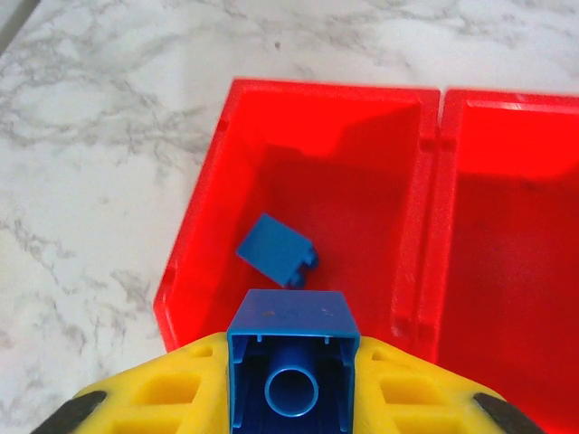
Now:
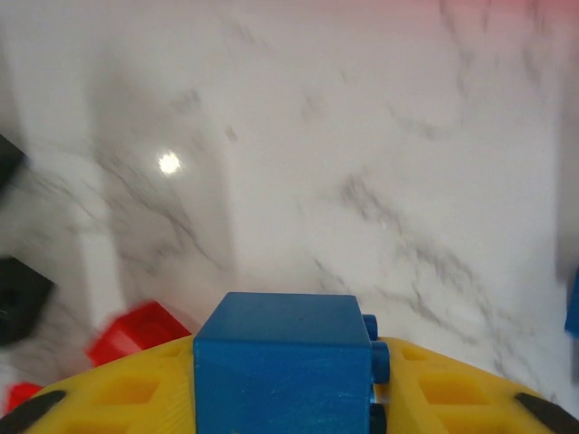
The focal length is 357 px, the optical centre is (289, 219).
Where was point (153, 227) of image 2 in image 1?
out of view
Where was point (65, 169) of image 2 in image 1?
out of view
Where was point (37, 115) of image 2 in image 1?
out of view
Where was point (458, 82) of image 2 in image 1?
out of view
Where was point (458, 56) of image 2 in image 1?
out of view
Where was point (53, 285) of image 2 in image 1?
out of view
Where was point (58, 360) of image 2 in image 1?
out of view
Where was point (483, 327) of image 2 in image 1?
out of view
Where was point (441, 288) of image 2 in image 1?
out of view
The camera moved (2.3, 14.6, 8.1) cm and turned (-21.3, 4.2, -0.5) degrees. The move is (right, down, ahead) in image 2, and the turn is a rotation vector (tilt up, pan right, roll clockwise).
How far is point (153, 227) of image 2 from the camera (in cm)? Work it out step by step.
Match in image 1: out of view, so can't triangulate
Estimated depth ~ 16.6 cm
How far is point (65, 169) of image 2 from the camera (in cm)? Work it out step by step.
Match in image 1: out of view, so can't triangulate
Estimated depth ~ 17.2 cm
